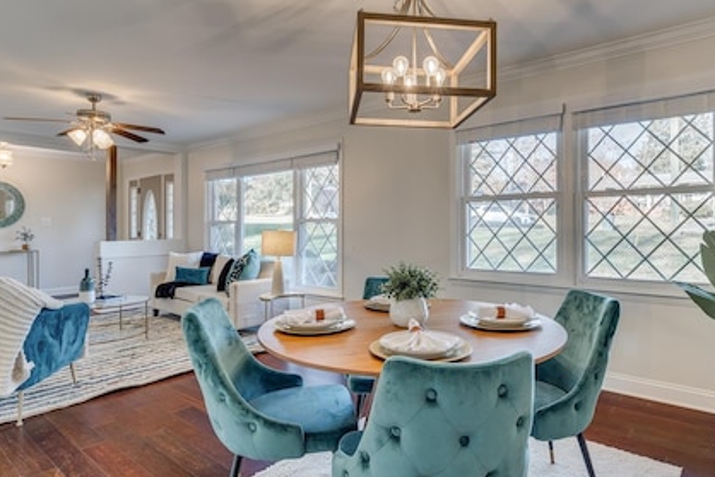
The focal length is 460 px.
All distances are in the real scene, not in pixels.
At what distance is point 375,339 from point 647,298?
220 centimetres

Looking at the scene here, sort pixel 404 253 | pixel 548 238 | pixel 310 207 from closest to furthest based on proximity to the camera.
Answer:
pixel 548 238
pixel 404 253
pixel 310 207

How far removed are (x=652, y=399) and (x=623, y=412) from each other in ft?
1.02

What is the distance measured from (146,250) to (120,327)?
182 centimetres

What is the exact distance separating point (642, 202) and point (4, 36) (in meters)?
4.31

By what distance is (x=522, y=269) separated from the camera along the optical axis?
3.54m

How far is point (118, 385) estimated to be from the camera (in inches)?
135

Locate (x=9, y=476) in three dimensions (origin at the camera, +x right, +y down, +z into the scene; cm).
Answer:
(-164, 112, 230)

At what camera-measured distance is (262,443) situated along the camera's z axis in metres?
1.55

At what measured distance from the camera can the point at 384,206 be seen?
4399 millimetres

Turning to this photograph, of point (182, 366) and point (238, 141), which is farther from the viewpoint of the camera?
point (238, 141)

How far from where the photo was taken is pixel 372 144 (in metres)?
4.47

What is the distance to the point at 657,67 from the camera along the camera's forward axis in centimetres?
288

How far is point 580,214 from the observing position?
3.20 metres

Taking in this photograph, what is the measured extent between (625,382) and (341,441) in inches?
95.7

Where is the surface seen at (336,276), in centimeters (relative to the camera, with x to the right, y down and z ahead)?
(-22, 39, 498)

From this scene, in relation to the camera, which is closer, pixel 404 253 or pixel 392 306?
pixel 392 306

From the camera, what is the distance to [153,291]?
5743 mm

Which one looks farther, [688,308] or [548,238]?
[548,238]

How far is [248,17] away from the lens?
274cm

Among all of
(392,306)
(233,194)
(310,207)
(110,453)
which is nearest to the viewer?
(392,306)

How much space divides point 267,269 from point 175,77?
7.75 feet

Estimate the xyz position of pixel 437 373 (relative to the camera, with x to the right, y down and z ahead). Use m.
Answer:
(0.20, 0.33, 1.12)
